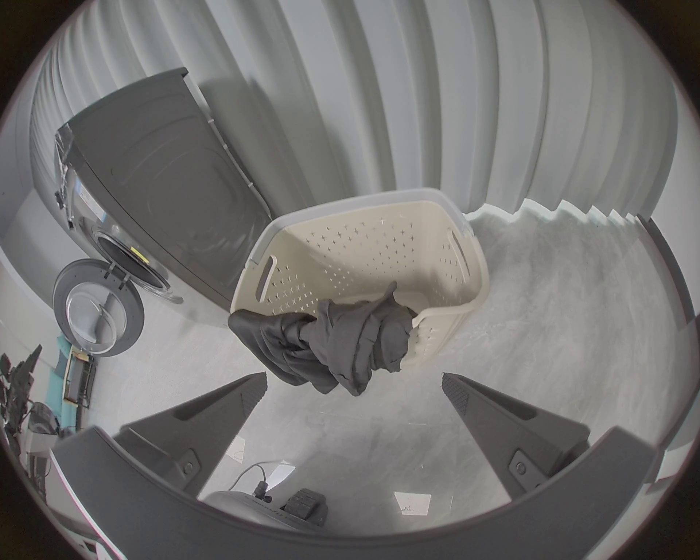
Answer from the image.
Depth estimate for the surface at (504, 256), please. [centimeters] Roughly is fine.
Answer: 57 cm from the camera.
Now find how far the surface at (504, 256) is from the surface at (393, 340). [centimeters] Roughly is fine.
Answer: Looks like 63 cm.
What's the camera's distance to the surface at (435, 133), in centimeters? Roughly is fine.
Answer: Its depth is about 50 cm.
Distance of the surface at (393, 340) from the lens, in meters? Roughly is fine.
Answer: The camera is 0.23 m from the surface at (393, 340).
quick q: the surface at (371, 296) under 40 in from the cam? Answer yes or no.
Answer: Yes.
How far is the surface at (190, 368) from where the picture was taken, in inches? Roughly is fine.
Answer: Approximately 26 in.
